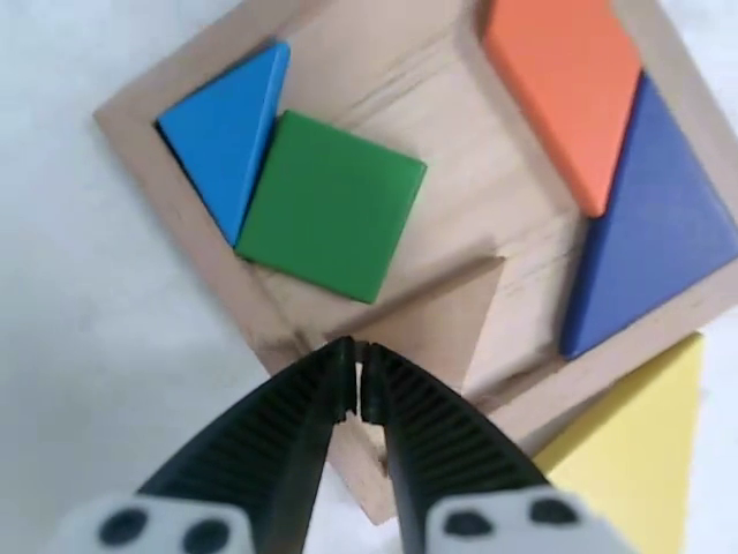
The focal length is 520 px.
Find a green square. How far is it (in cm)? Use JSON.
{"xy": [331, 204], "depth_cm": 12.1}
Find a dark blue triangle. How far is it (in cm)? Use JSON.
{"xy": [657, 231], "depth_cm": 12.5}
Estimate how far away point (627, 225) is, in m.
0.124
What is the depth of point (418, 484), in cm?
8.3
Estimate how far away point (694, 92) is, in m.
0.121
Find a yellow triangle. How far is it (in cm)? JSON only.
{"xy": [629, 463], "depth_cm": 13.4}
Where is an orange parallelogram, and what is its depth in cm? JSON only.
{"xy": [565, 97], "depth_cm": 12.0}
